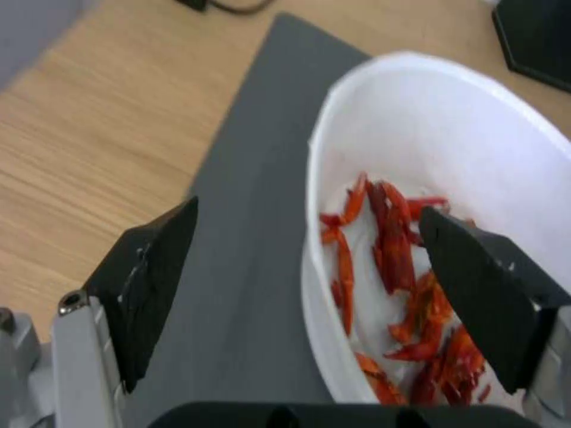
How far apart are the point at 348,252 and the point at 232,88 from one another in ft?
0.634

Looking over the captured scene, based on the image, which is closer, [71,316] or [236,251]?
[71,316]

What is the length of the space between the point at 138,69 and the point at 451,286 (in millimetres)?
331

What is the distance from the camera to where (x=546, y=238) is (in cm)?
23.1

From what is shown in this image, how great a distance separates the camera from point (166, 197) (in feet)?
0.846

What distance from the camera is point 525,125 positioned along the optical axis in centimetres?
23.4

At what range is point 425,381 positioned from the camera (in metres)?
0.220

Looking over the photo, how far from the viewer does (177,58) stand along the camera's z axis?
329 mm

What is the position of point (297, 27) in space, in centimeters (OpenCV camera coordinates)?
(1.7, -19.7, 40.1)

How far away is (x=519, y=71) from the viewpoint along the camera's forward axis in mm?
450

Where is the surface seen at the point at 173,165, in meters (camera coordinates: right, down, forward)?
(-0.105, -0.036, 0.272)

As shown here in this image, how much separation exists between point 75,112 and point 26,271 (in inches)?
4.81

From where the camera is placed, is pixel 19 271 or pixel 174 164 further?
pixel 174 164

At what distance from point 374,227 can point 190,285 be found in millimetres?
168

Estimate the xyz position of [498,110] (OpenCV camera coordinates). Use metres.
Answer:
(0.180, -0.067, 0.242)

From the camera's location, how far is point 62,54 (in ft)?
0.967

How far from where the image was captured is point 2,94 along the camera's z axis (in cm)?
25.8

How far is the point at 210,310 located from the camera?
0.228 meters

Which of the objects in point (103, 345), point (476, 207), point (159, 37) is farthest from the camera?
point (159, 37)

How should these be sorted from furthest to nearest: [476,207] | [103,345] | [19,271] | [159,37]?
[159,37] > [476,207] > [19,271] > [103,345]

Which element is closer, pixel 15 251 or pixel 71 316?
pixel 71 316

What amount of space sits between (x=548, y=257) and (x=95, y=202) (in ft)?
1.225

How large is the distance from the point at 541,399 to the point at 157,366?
0.209m
